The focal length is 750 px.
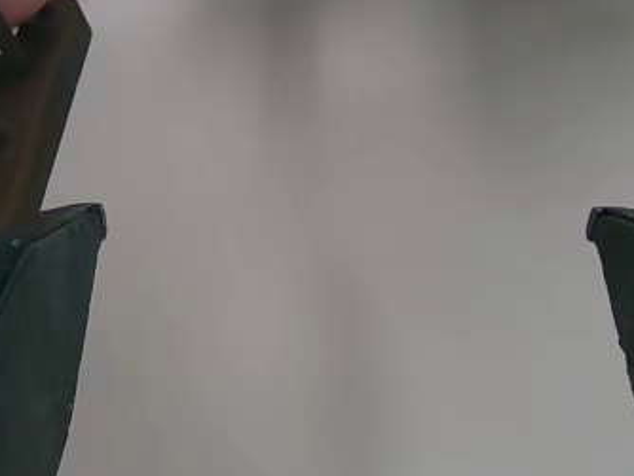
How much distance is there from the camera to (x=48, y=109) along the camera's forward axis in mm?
270

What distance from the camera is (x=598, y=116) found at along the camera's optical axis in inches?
9.67

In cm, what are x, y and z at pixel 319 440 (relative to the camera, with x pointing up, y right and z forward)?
(-5.2, 0.1, 20.0)

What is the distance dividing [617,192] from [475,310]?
5.9 centimetres

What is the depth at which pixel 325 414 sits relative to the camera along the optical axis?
0.668 ft

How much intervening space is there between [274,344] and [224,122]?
0.092 m

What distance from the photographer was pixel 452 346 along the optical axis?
0.686ft

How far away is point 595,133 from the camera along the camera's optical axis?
0.242 metres

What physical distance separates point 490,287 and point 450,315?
14mm

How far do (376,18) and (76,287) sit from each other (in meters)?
0.225

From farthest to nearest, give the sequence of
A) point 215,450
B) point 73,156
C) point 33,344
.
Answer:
1. point 73,156
2. point 215,450
3. point 33,344

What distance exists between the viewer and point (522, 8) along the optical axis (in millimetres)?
279

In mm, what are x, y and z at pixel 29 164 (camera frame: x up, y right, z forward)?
(26, -99, 255)

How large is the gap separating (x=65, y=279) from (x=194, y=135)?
0.188 metres

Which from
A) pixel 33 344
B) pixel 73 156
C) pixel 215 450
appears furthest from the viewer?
pixel 73 156

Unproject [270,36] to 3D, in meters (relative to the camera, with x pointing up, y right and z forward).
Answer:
(0.080, -0.018, 0.293)

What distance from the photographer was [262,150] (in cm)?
26.0

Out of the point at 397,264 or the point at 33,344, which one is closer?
the point at 33,344

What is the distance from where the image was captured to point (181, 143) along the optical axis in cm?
26.9

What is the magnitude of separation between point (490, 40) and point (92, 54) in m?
0.162

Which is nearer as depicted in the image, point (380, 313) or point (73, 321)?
point (73, 321)

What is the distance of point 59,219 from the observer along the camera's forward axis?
3.44 inches

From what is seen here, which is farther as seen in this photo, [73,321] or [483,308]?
[483,308]
